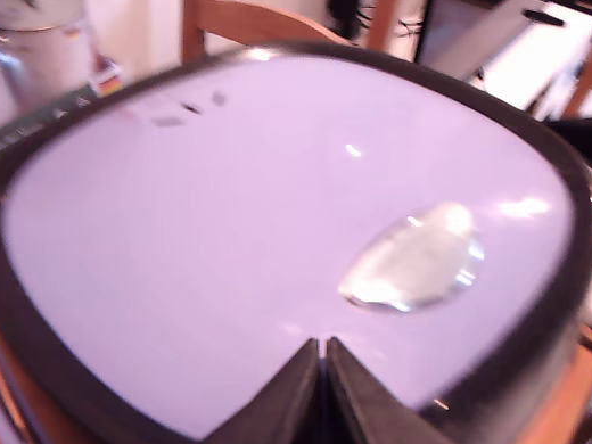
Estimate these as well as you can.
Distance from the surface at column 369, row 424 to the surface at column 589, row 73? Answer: about 107.0 centimeters
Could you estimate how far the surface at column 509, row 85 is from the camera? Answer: about 139.1 centimeters
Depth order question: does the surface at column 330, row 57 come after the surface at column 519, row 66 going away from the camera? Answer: no
